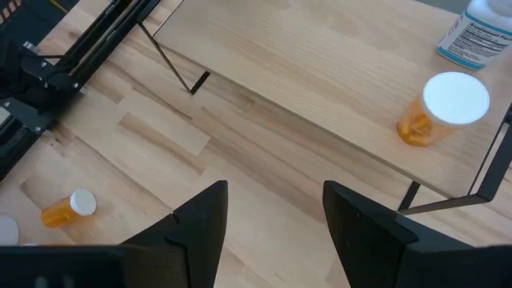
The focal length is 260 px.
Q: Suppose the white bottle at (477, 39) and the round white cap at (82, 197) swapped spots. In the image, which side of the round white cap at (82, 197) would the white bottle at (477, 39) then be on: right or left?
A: Left
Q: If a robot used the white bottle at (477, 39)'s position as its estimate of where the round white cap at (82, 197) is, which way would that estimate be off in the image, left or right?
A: Right
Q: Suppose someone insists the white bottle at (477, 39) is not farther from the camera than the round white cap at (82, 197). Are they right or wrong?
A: Right
